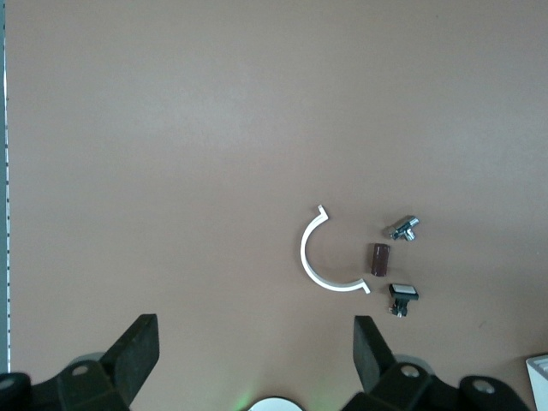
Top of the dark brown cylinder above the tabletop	0.026 metres
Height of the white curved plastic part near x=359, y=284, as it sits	0.023 metres
